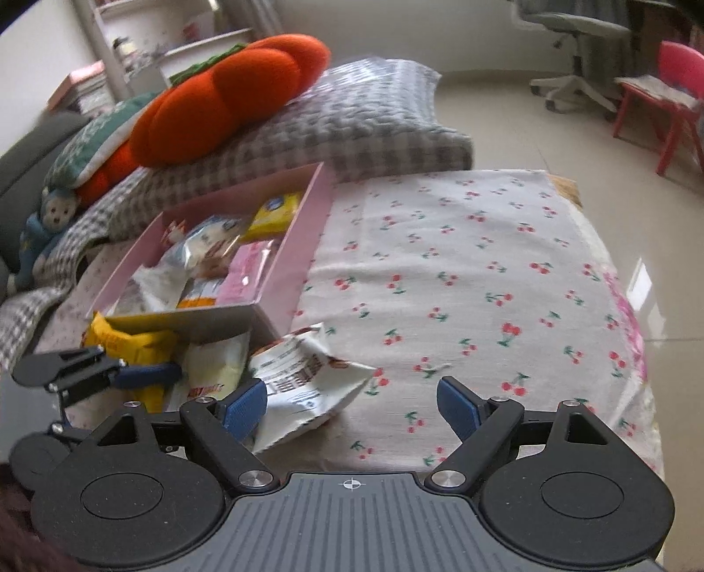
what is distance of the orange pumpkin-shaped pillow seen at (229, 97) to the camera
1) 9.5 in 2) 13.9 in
2
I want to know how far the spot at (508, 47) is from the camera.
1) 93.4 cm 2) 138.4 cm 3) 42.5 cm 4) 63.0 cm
2
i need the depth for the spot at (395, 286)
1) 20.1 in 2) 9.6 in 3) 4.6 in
2
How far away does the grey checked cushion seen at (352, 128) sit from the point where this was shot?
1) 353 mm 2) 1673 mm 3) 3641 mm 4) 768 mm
1
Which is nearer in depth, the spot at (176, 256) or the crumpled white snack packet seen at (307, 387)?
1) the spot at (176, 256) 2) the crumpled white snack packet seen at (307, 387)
2
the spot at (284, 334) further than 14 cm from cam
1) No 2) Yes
2
